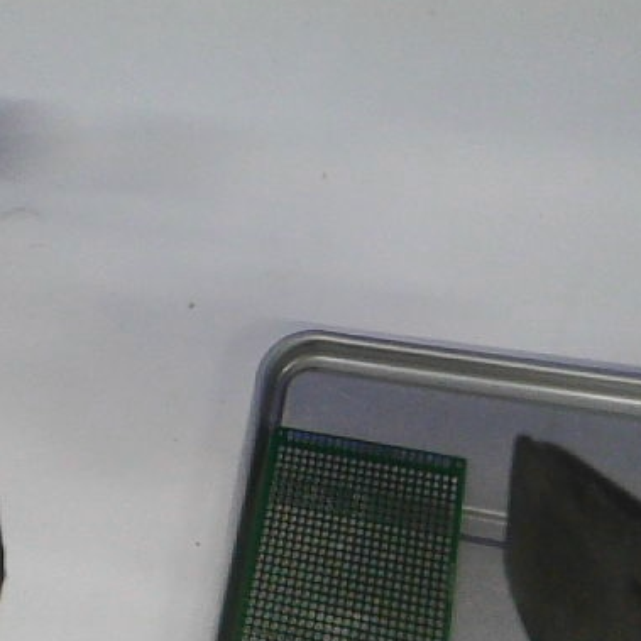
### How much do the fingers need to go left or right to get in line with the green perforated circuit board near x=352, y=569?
right: 31 mm

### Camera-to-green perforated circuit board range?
244 mm

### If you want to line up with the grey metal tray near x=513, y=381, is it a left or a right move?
right

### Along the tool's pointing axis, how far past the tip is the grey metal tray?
133 mm

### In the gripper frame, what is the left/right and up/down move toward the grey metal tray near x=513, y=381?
right: 84 mm; down: 47 mm

